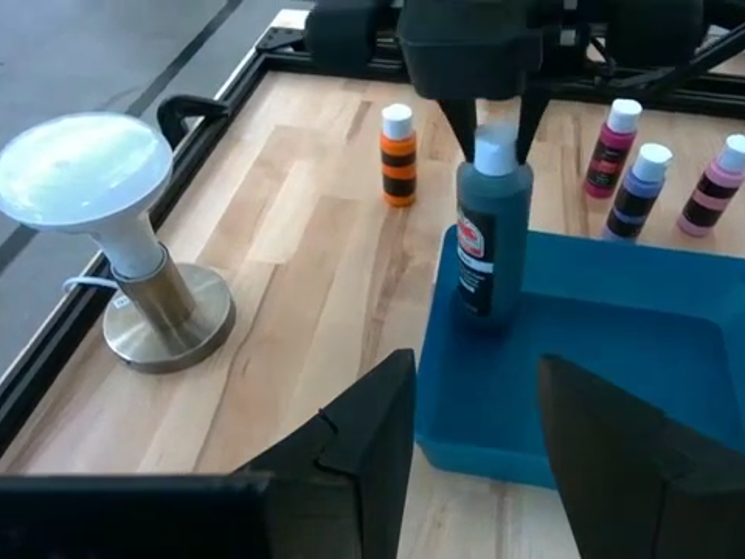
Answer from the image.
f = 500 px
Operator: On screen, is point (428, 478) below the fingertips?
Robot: Yes.
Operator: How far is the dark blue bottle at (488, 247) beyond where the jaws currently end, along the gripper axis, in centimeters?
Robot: 22.6 centimeters.
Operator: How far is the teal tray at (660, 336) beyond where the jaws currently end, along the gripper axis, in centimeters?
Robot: 28.7 centimeters.
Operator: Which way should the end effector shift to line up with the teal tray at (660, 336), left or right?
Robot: Right.
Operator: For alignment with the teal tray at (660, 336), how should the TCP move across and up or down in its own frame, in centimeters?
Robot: 18.2 centimeters to the right, then 13.0 centimeters down.
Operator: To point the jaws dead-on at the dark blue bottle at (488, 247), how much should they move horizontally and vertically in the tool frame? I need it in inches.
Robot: 1.1 inches to the right, then 1.4 inches down.
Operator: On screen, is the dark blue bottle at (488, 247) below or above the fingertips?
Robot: Above.
